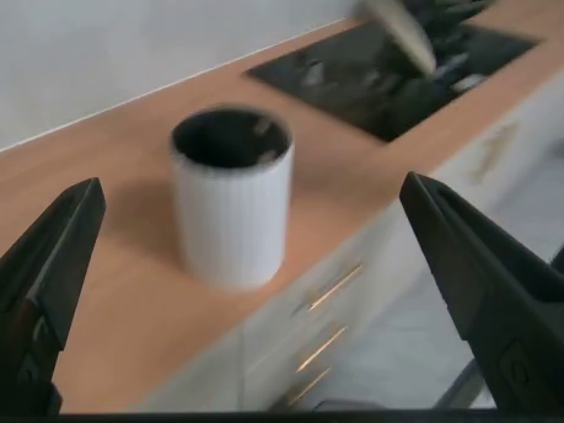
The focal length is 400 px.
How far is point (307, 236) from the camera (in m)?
0.61
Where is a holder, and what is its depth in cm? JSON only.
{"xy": [232, 196], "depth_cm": 40.4}
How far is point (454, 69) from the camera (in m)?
1.03
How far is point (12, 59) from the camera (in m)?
0.71
